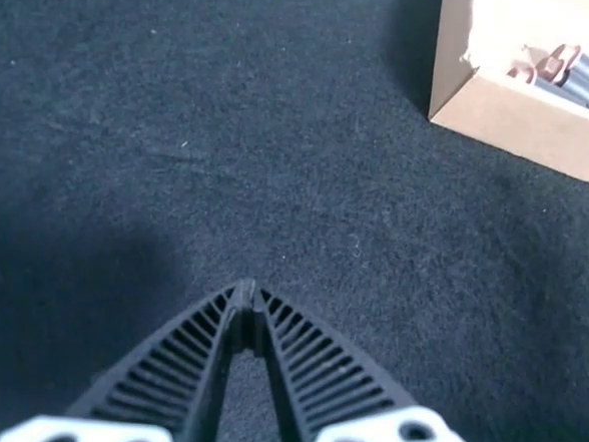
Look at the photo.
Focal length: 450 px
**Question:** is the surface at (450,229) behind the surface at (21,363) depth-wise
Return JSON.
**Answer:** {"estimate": true}

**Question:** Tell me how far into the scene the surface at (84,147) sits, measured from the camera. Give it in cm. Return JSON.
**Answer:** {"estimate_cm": 16.4}

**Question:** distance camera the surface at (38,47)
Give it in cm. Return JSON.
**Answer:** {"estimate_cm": 17.4}

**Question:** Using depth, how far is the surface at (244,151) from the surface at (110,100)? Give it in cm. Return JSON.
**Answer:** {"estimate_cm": 5.4}

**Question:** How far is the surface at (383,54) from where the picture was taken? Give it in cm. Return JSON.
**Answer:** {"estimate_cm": 22.3}

